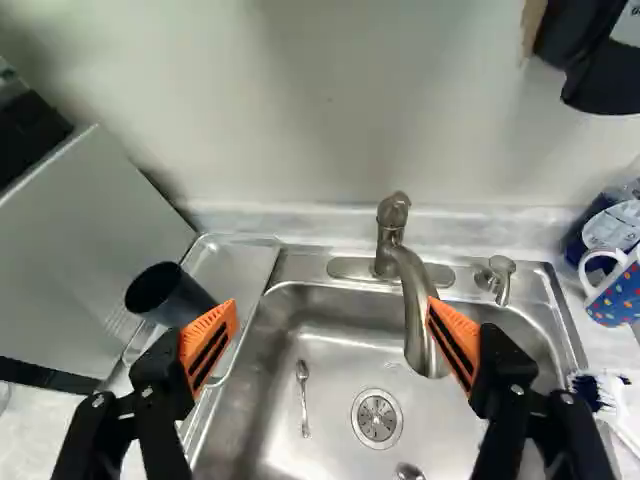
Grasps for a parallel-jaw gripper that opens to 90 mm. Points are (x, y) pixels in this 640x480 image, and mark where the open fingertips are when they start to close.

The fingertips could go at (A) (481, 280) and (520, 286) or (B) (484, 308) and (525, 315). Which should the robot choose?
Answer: A

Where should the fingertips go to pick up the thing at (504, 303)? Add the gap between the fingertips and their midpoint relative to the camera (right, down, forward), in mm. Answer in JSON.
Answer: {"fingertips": [[482, 289], [515, 289]], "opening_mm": 53, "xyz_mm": [289, 69, 406]}

